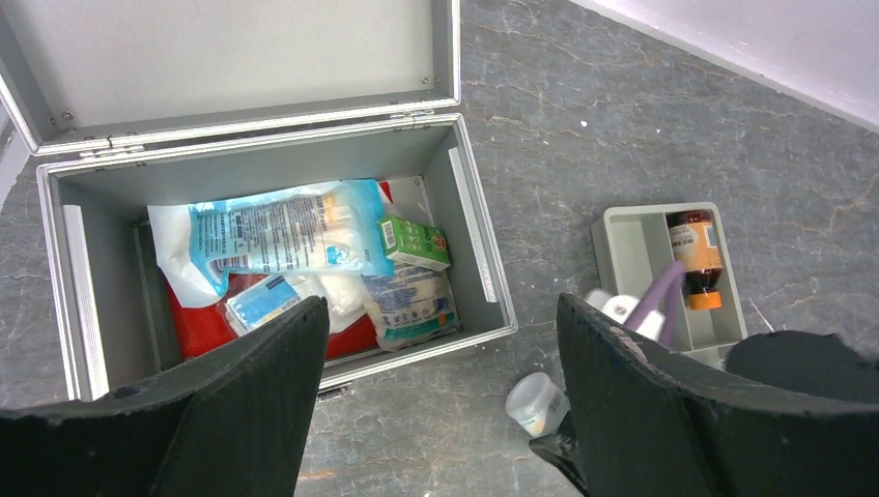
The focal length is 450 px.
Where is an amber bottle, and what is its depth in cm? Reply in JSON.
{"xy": [690, 227], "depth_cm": 45.0}
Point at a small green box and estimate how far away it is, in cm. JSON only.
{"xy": [416, 247], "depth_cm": 35.9}
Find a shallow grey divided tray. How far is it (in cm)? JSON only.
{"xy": [630, 233], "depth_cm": 47.6}
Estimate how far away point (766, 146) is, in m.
0.559
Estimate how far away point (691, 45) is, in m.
0.557
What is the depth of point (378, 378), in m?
0.382
